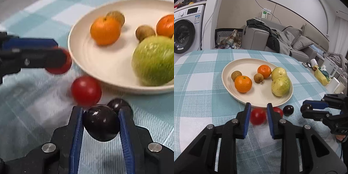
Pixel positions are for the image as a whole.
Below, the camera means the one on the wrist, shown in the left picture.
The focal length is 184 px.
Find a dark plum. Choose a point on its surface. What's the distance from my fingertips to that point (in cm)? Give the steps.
Where the fingertips would meet: pixel (101, 119), depth ≈ 12.9 cm
Dark plum: pixel (101, 122), depth ≈ 11.0 cm
Forward = object depth − fingertip depth = 11.0 − 12.9 = -1.9 cm
Right of the fingertips ≈ -0.1 cm
Down from the fingertips ≈ -0.4 cm
Total distance = √(forward² + right² + down²) = √((-1.9)² + (-0.1)² + (-0.4)²) = 1.9 cm
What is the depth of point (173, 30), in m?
0.206
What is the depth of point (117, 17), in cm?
25.4
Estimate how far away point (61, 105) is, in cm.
19.1
